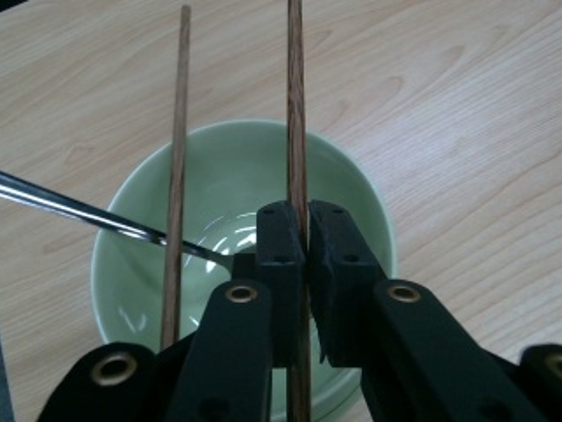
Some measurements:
- Tell me how far it is between the metal spoon at pixel <21, 189> and the pale green bowl at pixel <241, 192>.
(A) 0.049 metres
(B) 0.070 metres
(C) 0.035 metres
(D) 0.098 metres
- D
- between the metal spoon at pixel <21, 189> and the pale green bowl at pixel <241, 192> which is further from camera
(A) the metal spoon
(B) the pale green bowl
- B
- Depth check: which is nearer the camera, pixel <18, 317> or pixel <404, 347>?
(A) pixel <404, 347>
(B) pixel <18, 317>
- A
- Can you see whether pixel <422, 259> or pixel <524, 62> is farther from the camera?
(A) pixel <422, 259>
(B) pixel <524, 62>
- B
- Depth-wise, pixel <21, 173> or pixel <260, 197>: which comes first?
(A) pixel <21, 173>
(B) pixel <260, 197>
- B
- Report the point-to-point distance between pixel <524, 62> and pixel <18, 317>.
(A) 0.356 metres
(B) 0.566 metres
- A
